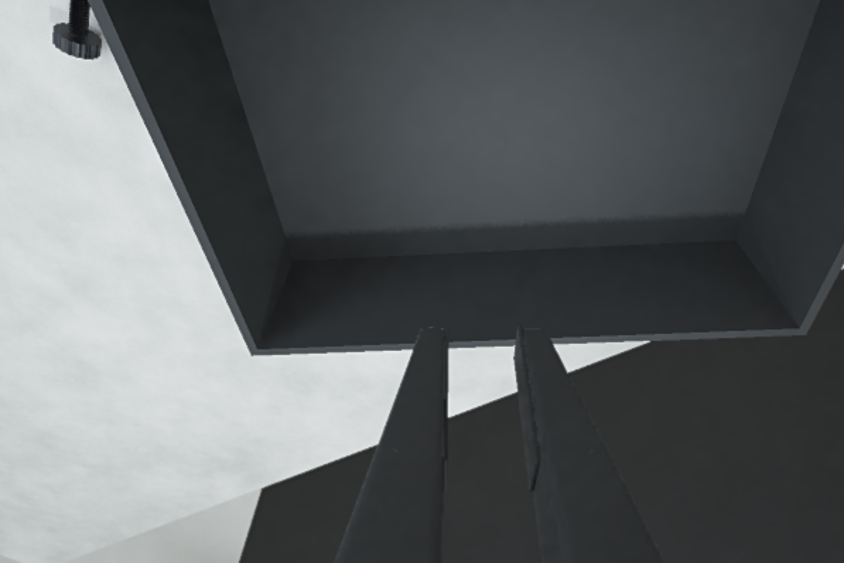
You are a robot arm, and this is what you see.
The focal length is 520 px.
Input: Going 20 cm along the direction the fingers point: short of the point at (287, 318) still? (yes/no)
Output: no
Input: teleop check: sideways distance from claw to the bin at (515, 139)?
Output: 2.7 cm right
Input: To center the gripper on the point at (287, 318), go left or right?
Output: left
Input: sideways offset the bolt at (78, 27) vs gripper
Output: 18.4 cm left
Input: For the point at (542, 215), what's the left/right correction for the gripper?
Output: 4.7 cm right
